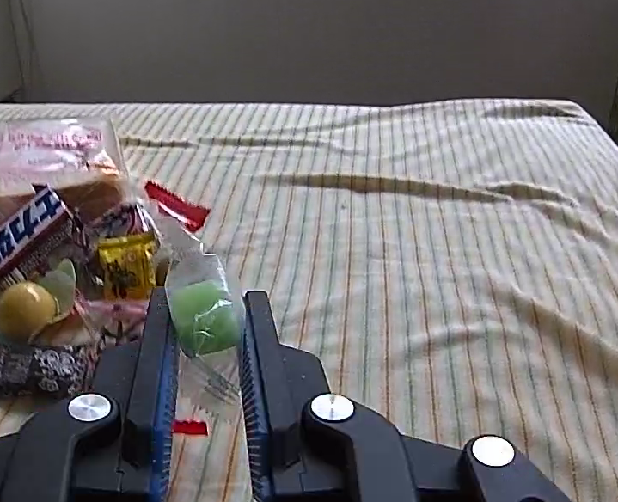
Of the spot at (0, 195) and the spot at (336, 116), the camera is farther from the spot at (336, 116).
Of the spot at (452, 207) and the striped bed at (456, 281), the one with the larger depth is the spot at (452, 207).
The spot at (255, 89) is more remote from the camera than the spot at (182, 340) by 719 millimetres.
